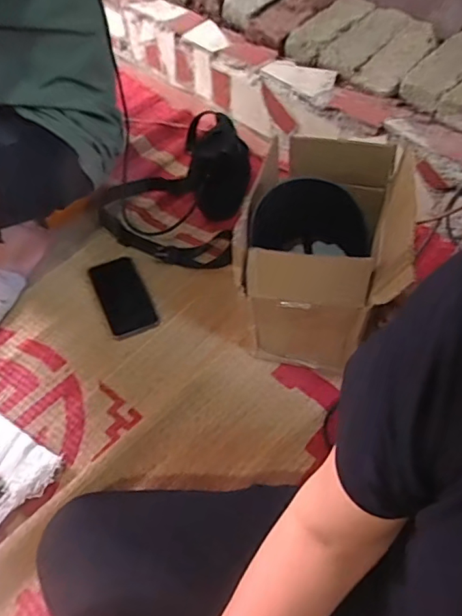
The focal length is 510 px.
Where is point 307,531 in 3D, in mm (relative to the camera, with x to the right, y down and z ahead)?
(61, 176, 402)

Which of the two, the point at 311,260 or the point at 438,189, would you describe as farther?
the point at 438,189

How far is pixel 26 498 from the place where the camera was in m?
0.618

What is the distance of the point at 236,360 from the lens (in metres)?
0.755

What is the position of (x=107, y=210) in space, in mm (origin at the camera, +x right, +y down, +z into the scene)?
(-225, -176, 932)

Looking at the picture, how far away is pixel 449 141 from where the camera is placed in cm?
83.4

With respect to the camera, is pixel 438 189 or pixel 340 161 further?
pixel 438 189

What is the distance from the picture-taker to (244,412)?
70.6 cm

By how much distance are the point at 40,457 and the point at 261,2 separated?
3.253 feet

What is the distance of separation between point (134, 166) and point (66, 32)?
377mm

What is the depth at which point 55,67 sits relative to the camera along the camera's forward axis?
679 mm

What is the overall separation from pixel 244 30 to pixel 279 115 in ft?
0.746

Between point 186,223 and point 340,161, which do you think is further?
point 186,223

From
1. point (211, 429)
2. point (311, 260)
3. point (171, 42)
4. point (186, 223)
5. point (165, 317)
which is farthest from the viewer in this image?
point (171, 42)

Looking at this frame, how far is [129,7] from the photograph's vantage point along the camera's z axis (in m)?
1.145

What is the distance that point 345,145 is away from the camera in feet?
2.249

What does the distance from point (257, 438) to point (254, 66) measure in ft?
2.382

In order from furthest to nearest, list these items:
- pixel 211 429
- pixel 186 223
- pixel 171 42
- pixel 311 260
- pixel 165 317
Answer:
pixel 171 42 → pixel 186 223 → pixel 165 317 → pixel 211 429 → pixel 311 260

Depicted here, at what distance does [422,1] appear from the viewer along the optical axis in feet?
3.794

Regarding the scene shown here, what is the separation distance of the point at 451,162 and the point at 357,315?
356 mm

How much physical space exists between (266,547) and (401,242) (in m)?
0.361

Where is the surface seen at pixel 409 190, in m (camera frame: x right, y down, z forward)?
(0.209, -0.138, 0.608)

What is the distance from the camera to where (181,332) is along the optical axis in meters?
0.780
